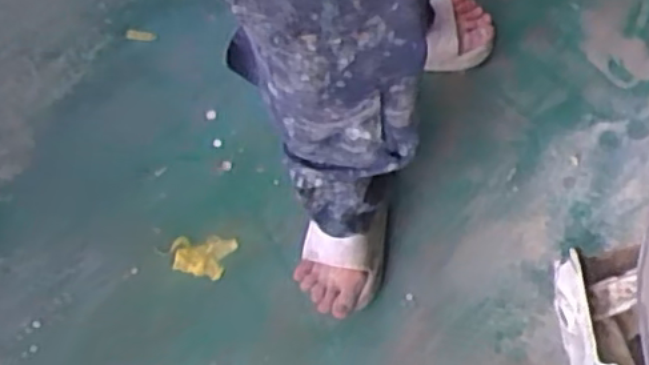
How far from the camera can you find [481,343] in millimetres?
1176

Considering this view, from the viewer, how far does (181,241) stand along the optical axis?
122.4 centimetres

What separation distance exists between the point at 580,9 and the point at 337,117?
0.73 m

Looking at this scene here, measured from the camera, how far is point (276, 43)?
605 millimetres

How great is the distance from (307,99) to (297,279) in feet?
1.75

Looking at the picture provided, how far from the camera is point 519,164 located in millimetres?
1235

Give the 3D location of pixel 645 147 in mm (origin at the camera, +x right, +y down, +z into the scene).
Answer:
(491, -54, 1224)

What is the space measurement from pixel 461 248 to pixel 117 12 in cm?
65.8

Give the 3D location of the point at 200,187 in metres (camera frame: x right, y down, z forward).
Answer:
(-0.187, 0.007, 1.252)

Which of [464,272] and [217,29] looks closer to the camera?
[464,272]

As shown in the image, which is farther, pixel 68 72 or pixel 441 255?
pixel 68 72

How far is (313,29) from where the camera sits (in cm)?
58.2

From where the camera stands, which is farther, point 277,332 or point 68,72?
point 68,72

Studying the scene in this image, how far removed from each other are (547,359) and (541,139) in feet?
1.09

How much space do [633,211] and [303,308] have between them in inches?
20.24

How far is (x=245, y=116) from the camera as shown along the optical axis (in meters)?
1.29

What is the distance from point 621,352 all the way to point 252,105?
2.530 feet

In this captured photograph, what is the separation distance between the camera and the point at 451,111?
1.25 metres

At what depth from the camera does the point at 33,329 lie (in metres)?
1.21

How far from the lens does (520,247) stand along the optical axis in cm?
119.7

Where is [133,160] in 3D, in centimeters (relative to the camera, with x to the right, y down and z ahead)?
(-28.7, -3.3, 125.7)
